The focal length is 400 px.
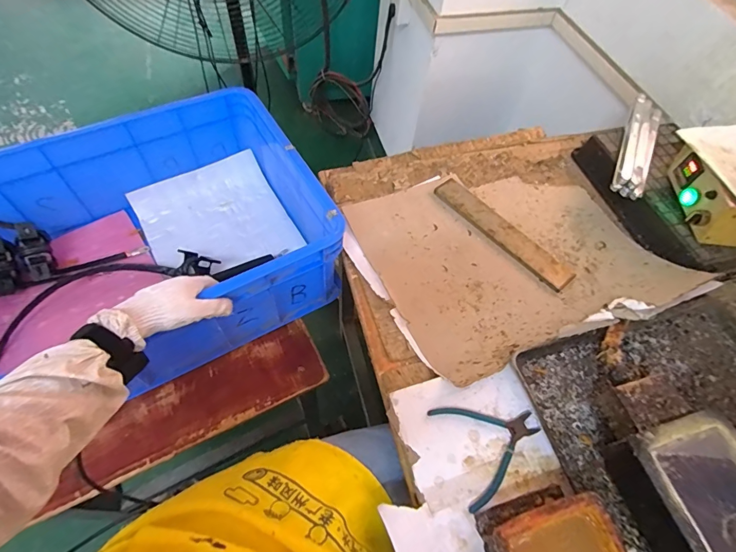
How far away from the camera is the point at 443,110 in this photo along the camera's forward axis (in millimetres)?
1465

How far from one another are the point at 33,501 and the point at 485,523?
1.534 ft

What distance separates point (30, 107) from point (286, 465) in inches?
99.09

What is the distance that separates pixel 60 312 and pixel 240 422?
37.9 cm

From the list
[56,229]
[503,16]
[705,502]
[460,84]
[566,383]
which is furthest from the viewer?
[460,84]

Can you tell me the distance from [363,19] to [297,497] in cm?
190.5

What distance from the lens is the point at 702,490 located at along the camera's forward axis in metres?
0.46

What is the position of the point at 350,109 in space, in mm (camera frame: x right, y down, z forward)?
(-90, -864, 2090)

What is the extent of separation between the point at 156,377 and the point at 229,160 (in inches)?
19.22

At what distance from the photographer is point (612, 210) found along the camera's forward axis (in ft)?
2.71

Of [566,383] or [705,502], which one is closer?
[705,502]

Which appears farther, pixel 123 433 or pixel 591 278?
pixel 591 278

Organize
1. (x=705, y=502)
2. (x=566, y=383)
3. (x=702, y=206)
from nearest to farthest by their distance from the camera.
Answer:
1. (x=705, y=502)
2. (x=566, y=383)
3. (x=702, y=206)

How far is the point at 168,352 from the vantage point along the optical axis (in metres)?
0.64

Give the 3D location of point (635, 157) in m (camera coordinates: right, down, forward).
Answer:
(0.521, -0.231, 0.784)

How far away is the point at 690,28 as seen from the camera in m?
0.88

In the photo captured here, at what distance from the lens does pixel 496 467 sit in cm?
53.0

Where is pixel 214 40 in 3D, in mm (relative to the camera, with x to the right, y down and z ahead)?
(-472, -723, 1236)

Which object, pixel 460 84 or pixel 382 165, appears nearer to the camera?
pixel 382 165

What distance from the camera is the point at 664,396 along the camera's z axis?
52.3cm

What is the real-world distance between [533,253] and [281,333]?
1.590 feet

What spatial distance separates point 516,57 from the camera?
130.1 cm

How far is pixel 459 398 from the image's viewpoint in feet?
1.88
